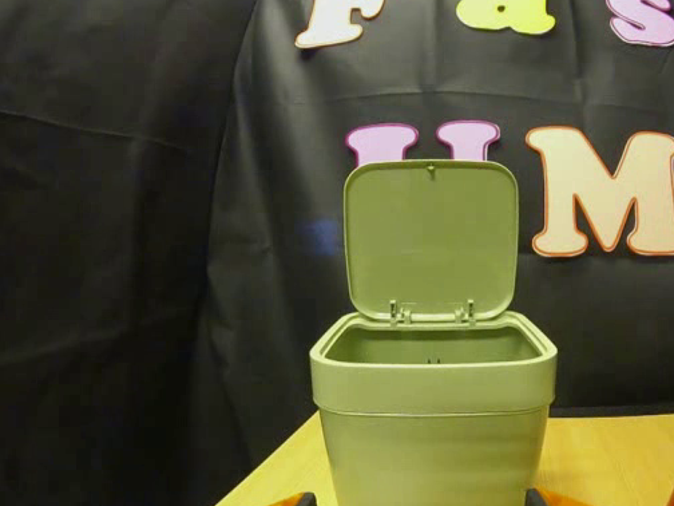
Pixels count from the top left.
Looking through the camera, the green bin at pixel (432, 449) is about 28.1 centimeters away.
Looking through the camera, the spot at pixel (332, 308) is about 89.3 centimeters away.
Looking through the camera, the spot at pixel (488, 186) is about 41.5 centimeters away.
